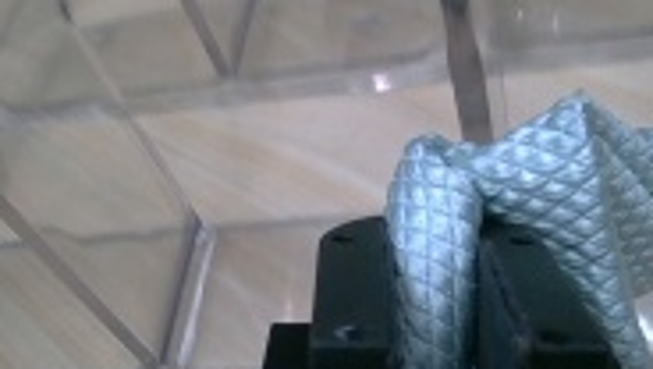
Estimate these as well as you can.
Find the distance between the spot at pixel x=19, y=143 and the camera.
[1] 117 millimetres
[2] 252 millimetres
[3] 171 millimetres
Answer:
2
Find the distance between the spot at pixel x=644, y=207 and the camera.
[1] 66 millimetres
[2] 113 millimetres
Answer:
2
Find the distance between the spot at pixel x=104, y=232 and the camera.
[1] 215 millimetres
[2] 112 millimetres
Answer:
1
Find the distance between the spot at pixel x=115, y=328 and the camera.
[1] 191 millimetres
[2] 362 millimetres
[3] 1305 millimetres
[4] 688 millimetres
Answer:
1
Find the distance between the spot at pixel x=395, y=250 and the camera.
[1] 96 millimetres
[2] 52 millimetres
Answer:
1
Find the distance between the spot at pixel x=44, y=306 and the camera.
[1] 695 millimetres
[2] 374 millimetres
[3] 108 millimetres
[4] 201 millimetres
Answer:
4
